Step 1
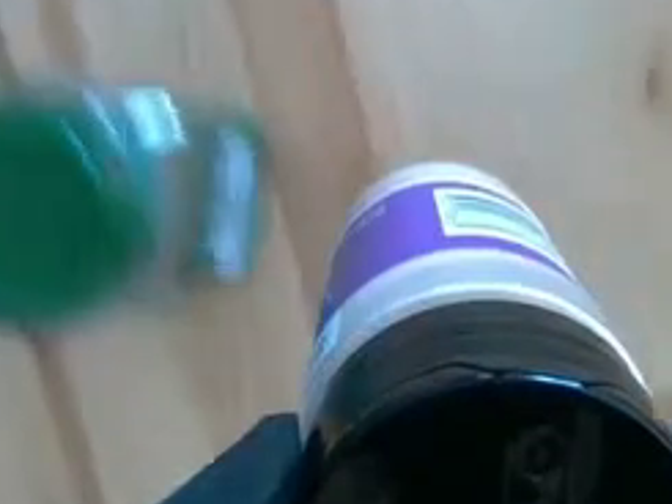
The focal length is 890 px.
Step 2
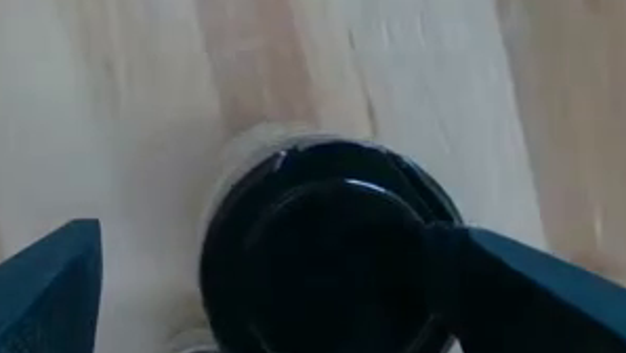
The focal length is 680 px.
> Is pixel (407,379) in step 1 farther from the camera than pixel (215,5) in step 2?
Nope.
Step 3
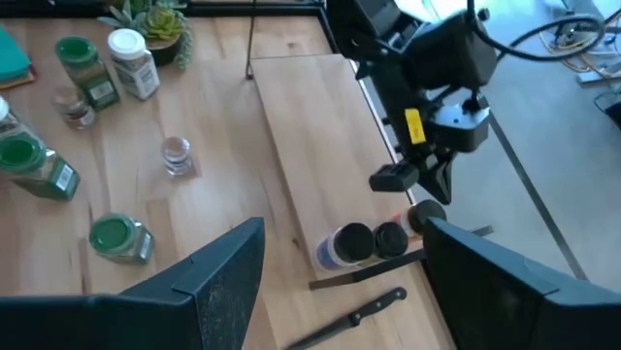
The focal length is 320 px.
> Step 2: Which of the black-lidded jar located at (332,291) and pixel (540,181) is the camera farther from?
pixel (540,181)
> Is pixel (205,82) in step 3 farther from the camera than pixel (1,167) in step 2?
Yep.
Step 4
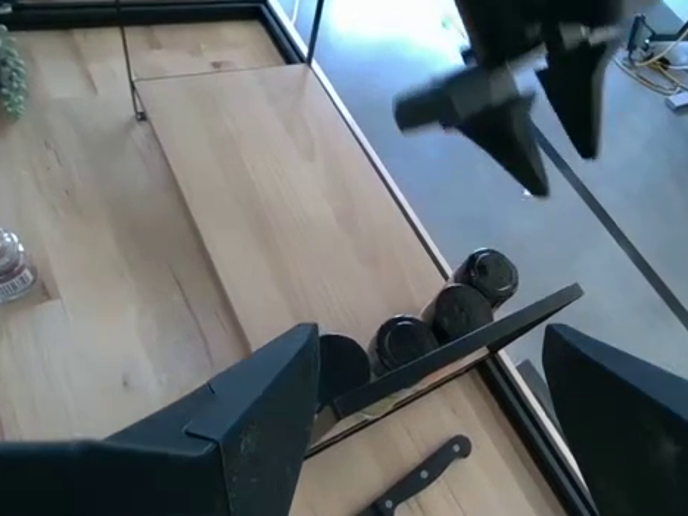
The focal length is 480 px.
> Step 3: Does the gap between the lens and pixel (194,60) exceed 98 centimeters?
Nope.
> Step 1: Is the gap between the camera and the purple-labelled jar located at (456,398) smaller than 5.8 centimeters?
Nope.
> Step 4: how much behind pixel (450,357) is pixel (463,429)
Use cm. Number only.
16.2
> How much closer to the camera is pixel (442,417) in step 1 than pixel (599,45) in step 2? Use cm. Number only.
12.3
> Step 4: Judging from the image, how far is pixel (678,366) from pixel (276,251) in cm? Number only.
168.3
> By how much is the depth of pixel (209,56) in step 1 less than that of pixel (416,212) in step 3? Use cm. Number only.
13.7
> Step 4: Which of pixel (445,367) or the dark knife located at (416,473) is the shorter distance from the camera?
pixel (445,367)
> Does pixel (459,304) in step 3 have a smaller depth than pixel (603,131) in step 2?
Yep.
